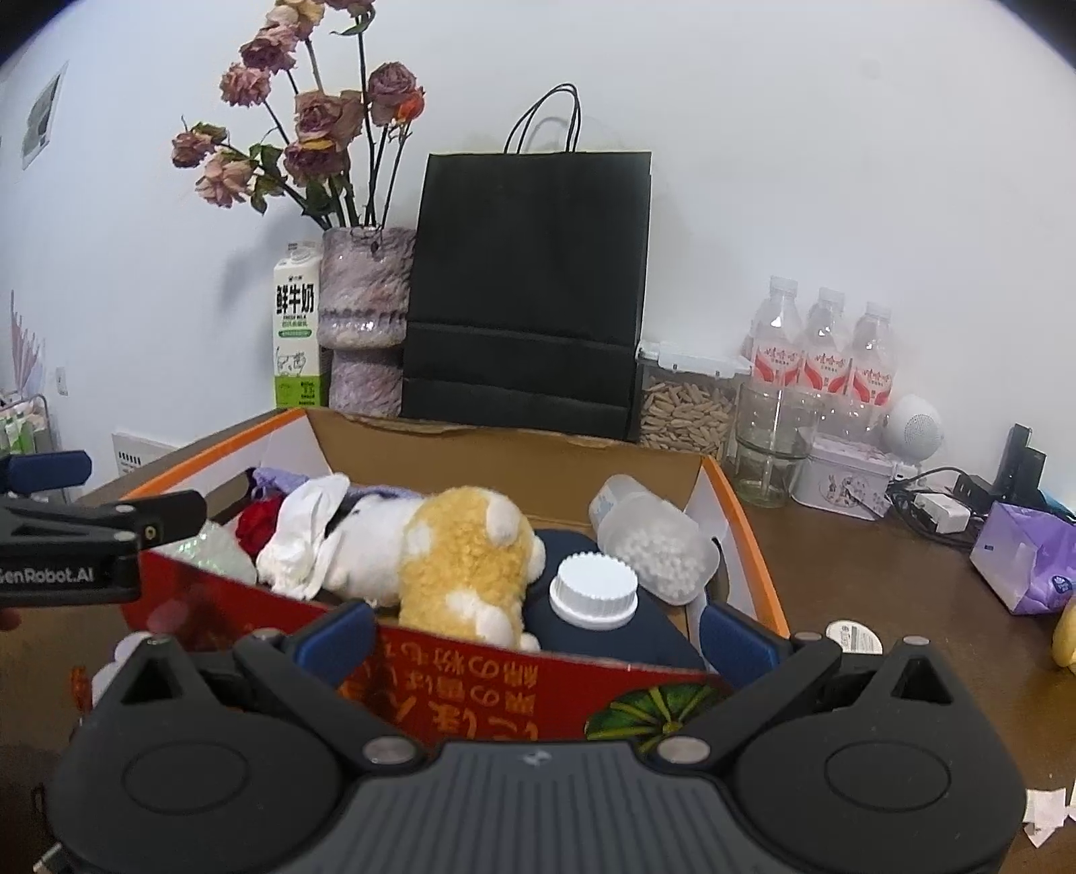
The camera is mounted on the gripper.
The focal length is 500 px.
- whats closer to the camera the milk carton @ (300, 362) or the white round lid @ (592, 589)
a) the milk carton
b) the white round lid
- b
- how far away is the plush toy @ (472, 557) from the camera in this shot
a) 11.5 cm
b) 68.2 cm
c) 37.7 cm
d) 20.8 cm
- d
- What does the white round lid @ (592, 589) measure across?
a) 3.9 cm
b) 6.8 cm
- a
